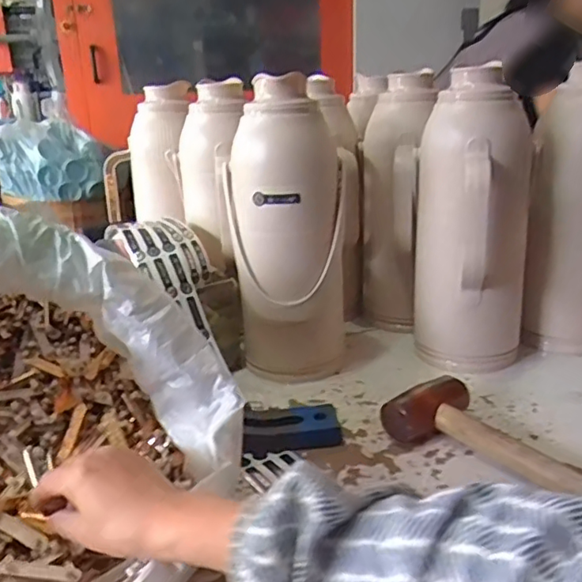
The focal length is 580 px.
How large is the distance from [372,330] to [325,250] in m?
0.239

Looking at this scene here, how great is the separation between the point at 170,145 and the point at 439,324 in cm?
48.2

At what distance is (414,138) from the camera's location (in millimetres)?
780

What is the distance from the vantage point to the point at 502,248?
0.694m

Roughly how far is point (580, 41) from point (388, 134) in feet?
0.854

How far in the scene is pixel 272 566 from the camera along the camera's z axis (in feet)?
1.009

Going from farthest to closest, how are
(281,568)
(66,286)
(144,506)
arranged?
(66,286), (144,506), (281,568)

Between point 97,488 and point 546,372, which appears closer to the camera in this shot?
point 97,488

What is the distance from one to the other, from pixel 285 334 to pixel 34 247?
0.336 metres

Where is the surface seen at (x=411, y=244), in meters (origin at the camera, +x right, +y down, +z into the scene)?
(0.162, -0.062, 0.779)

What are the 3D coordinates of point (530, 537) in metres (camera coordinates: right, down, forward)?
(0.111, 0.114, 0.270)

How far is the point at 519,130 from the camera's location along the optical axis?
0.666m

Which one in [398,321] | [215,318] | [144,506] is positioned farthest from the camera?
[398,321]

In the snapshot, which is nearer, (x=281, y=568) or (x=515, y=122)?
(x=281, y=568)

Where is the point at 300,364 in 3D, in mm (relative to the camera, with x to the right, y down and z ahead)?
(12, 92, 735)

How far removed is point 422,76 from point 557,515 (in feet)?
2.302

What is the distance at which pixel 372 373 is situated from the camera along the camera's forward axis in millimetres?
747

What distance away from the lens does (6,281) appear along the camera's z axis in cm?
45.8

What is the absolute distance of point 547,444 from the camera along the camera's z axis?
58.1 centimetres

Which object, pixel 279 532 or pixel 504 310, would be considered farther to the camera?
pixel 504 310

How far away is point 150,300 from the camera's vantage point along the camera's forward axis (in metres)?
0.485

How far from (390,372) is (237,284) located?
228 millimetres

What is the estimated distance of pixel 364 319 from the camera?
91.6cm
